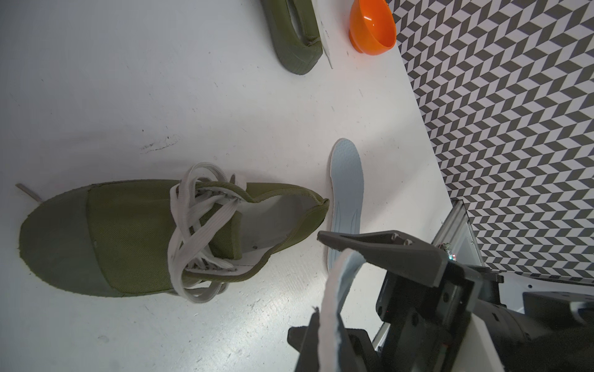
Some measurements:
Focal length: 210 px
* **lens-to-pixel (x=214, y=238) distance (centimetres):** 17
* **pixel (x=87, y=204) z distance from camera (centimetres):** 15
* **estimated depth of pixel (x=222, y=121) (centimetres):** 28
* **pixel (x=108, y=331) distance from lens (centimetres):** 19
